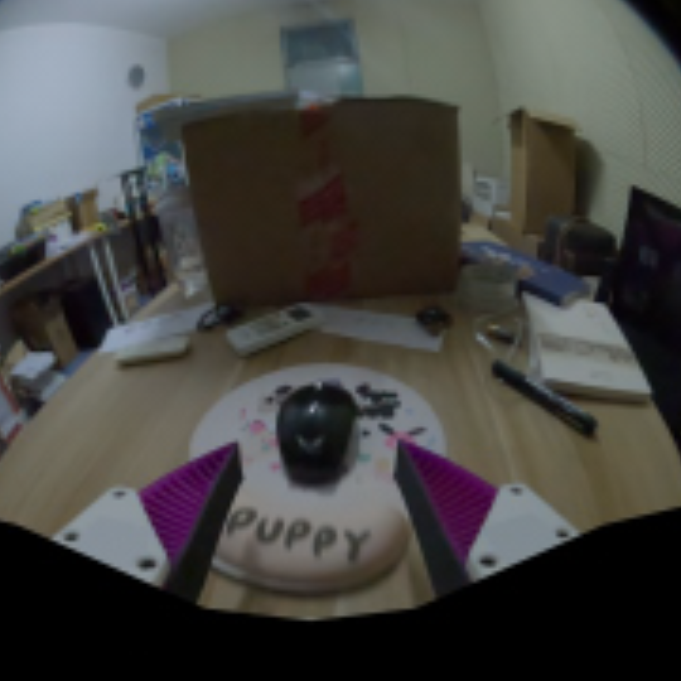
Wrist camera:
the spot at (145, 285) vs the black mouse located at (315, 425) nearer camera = black mouse located at (315, 425)
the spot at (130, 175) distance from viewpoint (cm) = 190.2
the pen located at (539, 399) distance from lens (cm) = 29.6
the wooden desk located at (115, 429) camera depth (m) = 0.297
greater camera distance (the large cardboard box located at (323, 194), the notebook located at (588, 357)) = large cardboard box
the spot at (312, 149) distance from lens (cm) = 41.2
